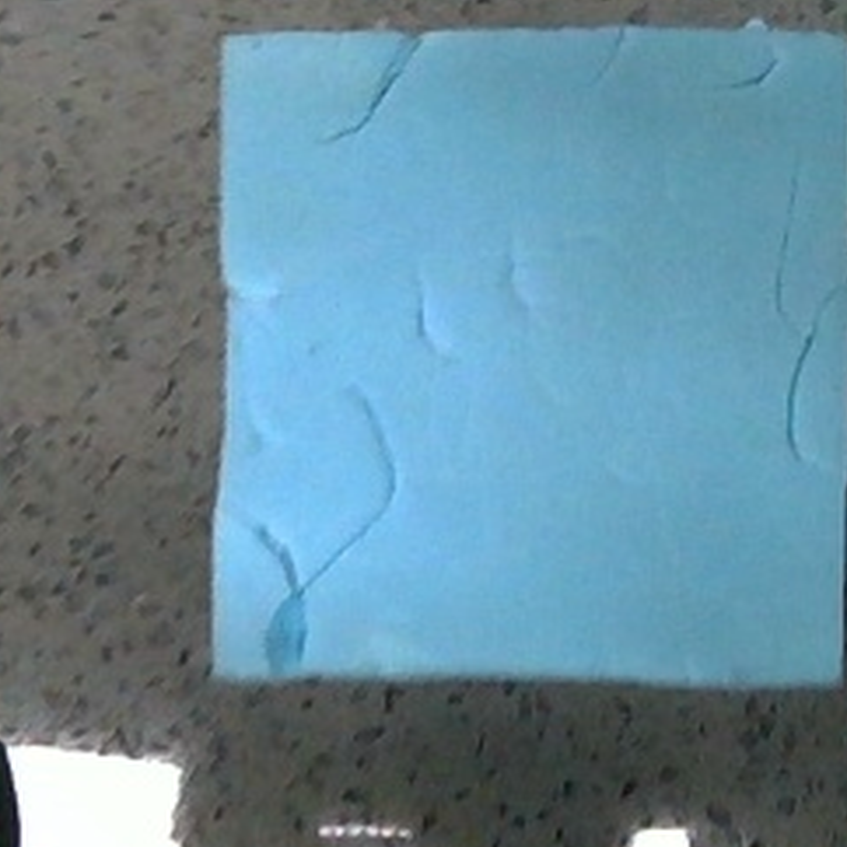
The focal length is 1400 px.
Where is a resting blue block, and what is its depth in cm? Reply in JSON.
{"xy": [540, 295], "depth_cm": 12.3}
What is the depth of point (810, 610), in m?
0.120
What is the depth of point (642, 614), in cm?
12.0
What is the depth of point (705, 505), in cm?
12.0
